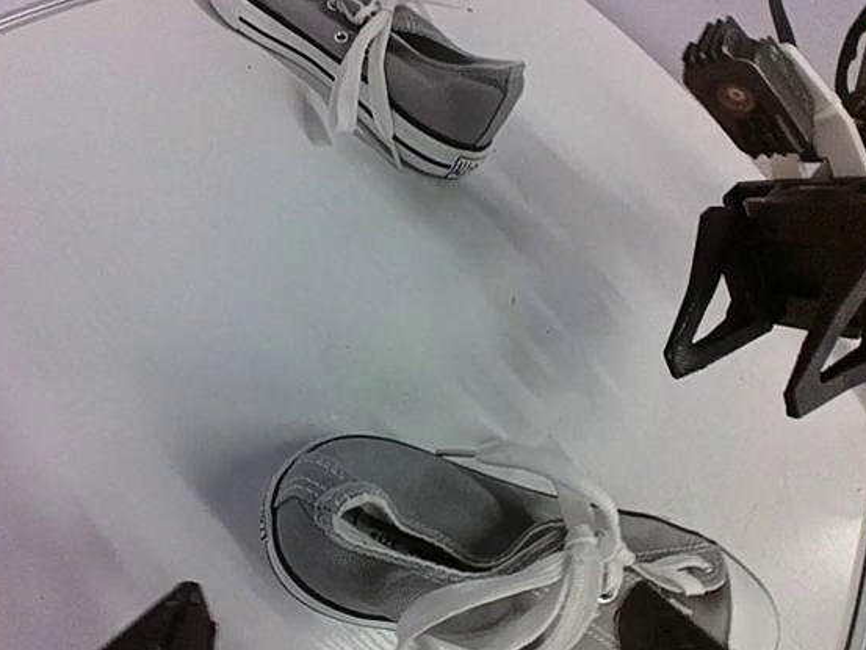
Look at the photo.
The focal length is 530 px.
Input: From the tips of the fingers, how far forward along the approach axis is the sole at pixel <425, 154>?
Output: 0.23 metres in the pointing direction.
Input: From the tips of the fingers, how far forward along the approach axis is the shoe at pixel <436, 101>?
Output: 0.22 metres in the pointing direction.
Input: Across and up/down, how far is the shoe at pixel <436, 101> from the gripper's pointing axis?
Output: The gripper should go 0.01 metres to the right and 0.09 metres up.
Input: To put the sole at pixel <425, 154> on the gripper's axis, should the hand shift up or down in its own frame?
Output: In gripper coordinates, pointing straight at the sole at pixel <425, 154> requires the gripper to move up.
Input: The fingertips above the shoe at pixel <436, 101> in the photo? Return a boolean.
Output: False.
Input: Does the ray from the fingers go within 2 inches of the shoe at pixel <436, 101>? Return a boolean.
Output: false
